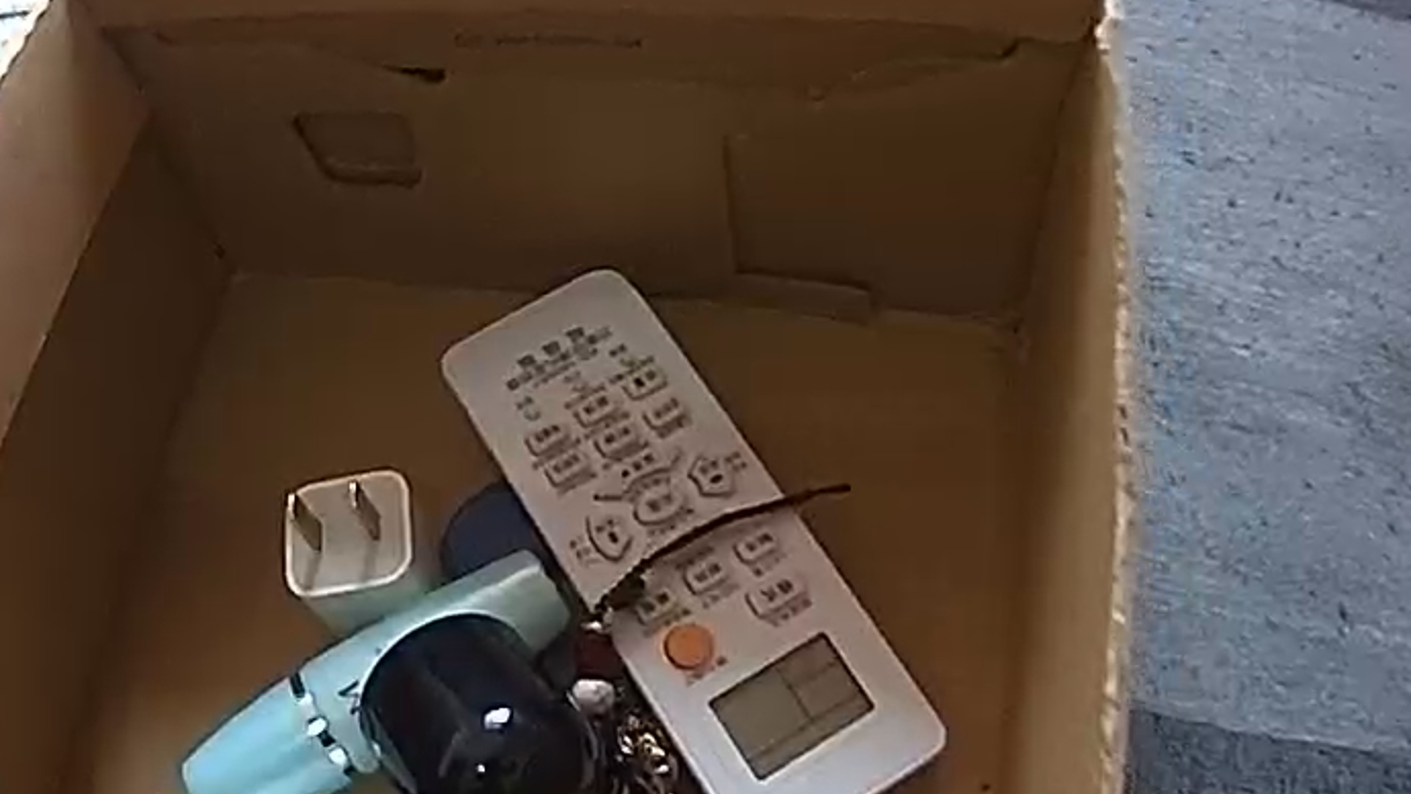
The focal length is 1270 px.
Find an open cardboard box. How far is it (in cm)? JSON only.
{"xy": [1113, 422], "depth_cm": 16.1}
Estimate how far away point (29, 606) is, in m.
0.248
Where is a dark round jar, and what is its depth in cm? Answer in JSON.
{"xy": [485, 739], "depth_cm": 22.3}
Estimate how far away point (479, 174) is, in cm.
27.5
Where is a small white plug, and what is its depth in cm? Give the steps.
Location: (352, 545)
Opposite edges: (287, 572), (416, 528)
Size in pixels = sqrt((416 - 287)**2 + (572 - 528)**2) = 136 px
Physical size ~ 2.9 cm
Distance from the camera = focal length * physical size / size in pixels = 1270 * 2.9 / 136 = 27.1 cm
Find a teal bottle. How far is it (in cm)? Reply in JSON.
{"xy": [270, 743], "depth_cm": 24.4}
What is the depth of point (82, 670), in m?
0.273
